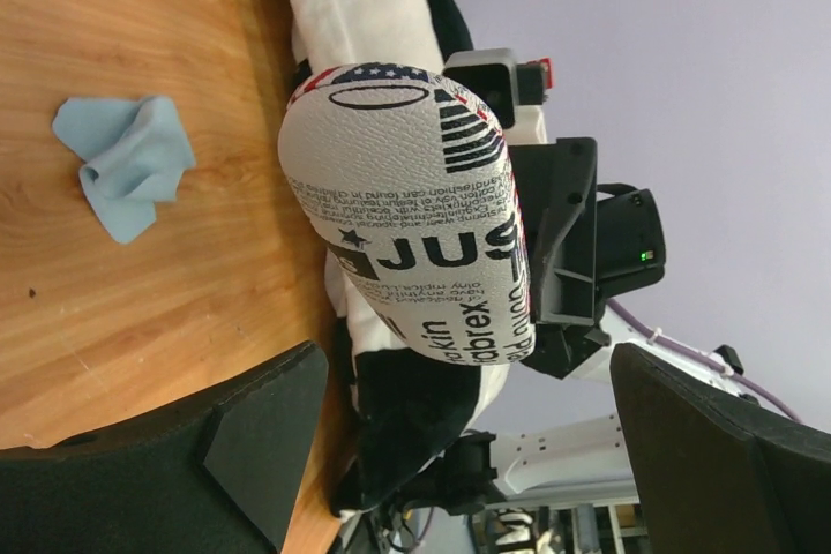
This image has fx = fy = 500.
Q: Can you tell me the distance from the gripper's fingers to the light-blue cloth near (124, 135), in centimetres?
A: approx. 29.4 cm
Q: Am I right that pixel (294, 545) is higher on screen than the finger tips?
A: no
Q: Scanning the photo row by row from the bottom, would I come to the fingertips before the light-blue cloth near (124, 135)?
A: yes
